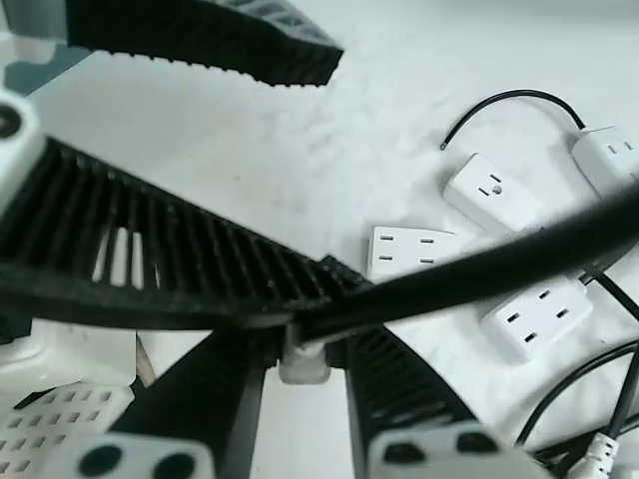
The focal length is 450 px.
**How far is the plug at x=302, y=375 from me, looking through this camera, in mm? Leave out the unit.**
127

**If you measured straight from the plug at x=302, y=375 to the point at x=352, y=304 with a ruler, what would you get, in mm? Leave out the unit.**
52

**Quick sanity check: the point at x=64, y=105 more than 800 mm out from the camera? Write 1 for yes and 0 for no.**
0

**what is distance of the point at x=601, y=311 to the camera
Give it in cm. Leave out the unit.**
24.3

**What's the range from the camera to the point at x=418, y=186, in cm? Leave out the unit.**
28.3

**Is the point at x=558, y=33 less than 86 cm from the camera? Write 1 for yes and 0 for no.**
1

